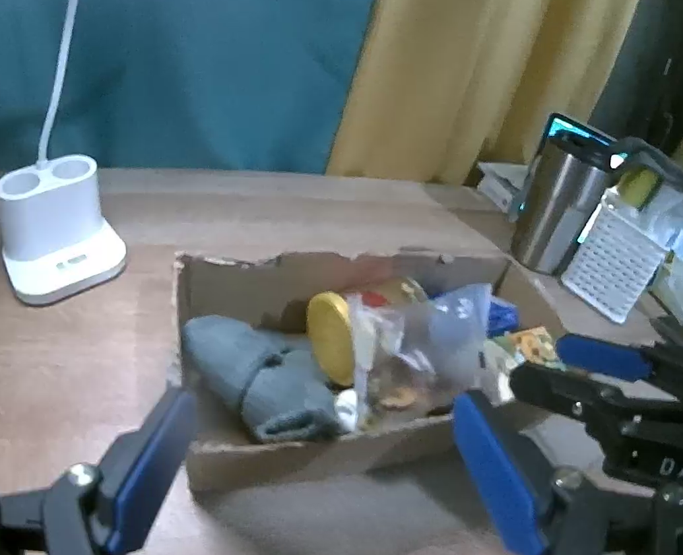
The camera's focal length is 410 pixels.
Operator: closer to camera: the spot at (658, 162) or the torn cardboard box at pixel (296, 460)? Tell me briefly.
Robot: Going with the torn cardboard box at pixel (296, 460).
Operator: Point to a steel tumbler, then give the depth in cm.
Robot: (558, 210), 40.0 centimetres
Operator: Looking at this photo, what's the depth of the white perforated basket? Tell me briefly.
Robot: Roughly 37.5 centimetres.
